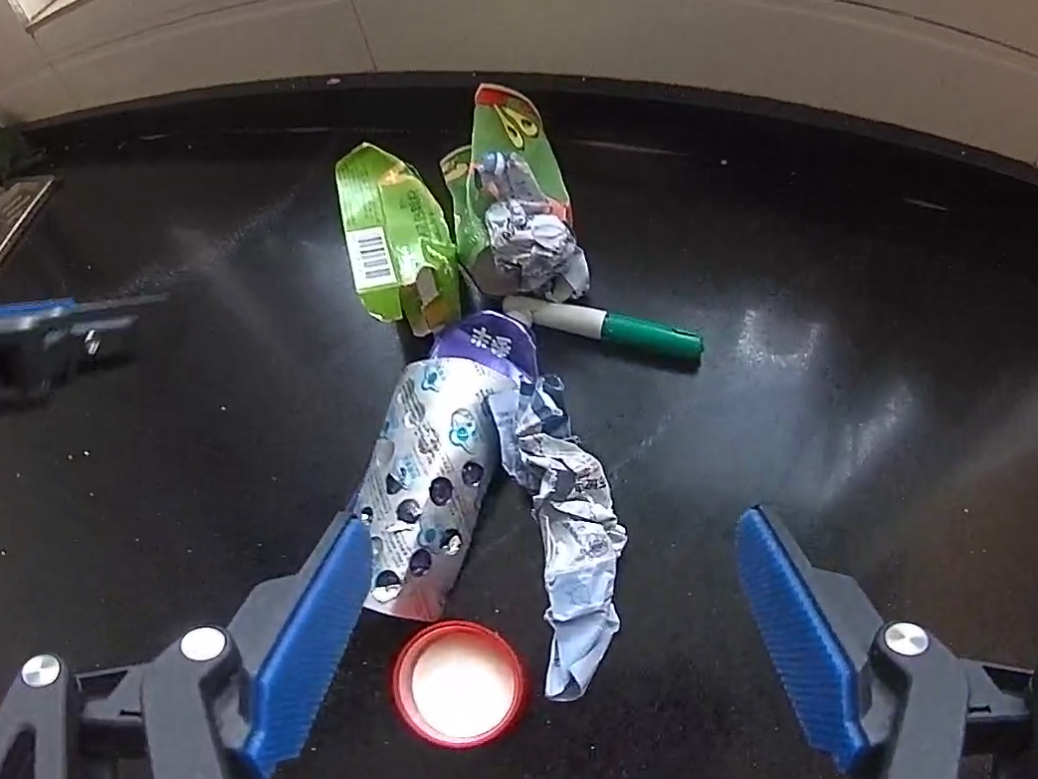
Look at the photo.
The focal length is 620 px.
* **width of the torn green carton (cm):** 5
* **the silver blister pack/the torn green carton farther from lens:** torn green carton
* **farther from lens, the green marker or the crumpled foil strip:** green marker
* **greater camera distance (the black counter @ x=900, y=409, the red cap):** black counter
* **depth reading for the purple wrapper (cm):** 27
